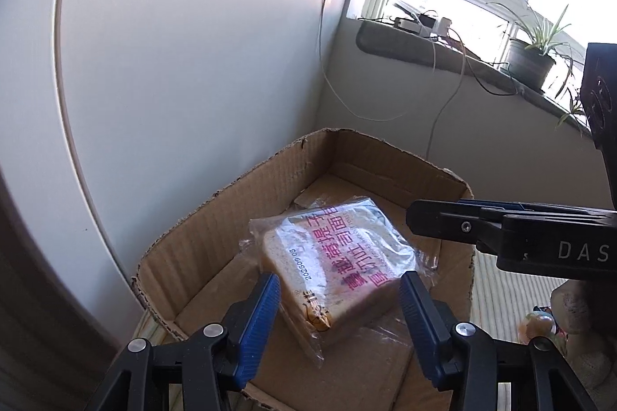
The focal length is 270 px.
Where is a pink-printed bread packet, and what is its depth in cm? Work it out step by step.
Location: (340, 261)
Endpoints: (303, 210), (372, 320)
Apparent size = sqrt((372 - 303)**2 + (320 - 210)**2) = 130 px
Actual size ~ 9.1 cm
Depth = focal length * actual size / apparent size = 270 * 9.1 / 130 = 18.9 cm
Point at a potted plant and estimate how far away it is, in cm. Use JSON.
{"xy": [527, 61], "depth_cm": 51.1}
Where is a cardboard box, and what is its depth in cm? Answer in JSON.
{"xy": [369, 397], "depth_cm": 14.0}
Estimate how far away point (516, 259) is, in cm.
7.9
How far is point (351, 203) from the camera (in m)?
0.218
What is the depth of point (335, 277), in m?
0.166
